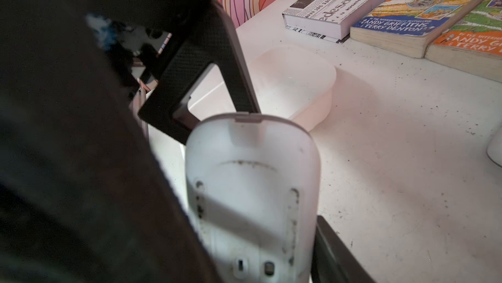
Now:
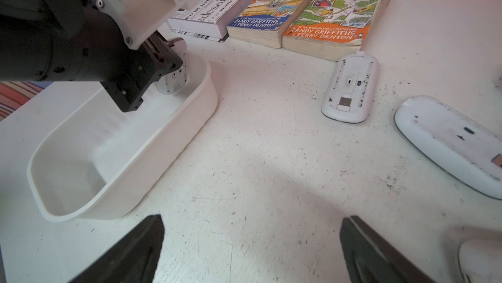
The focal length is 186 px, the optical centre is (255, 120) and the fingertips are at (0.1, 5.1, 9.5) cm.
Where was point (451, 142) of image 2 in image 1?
out of view
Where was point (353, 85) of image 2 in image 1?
out of view
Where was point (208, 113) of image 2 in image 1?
[320, 118]
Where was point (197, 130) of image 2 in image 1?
[306, 133]
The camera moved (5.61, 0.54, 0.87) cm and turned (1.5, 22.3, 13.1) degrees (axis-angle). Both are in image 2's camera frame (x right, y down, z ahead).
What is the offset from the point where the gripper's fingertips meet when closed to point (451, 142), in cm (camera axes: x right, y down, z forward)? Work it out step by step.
Same point in image 1: out of view, so can't triangulate
Depth ~ 18.2 cm
Right of the camera ~ 19.3 cm
Down from the camera ~ 2.0 cm
Offset = (right, down, depth) - fingertips = (19.3, 2.0, 18.2) - (0.1, 5.1, 9.5) = (19.2, -3.1, 8.7) cm
Would closing now pinch that exact spot? no
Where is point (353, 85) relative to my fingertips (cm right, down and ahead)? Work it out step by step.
Same point in image 1: out of view, so can't triangulate
Depth ~ 24.5 cm
Right of the camera ~ 13.0 cm
Down from the camera ~ -4.3 cm
Offset = (right, down, depth) - fingertips = (13.0, -4.3, 24.5) - (0.1, 5.1, 9.5) = (12.9, -9.4, 15.0) cm
Would closing now pinch that exact spot? no
